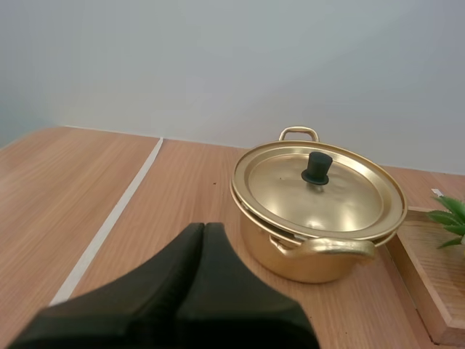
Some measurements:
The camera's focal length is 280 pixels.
the pot depth from viewpoint: 245 mm
the black knob breadth: 21 mm
the black knob z distance from camera: 271 mm
the black knob max extent: 32 mm
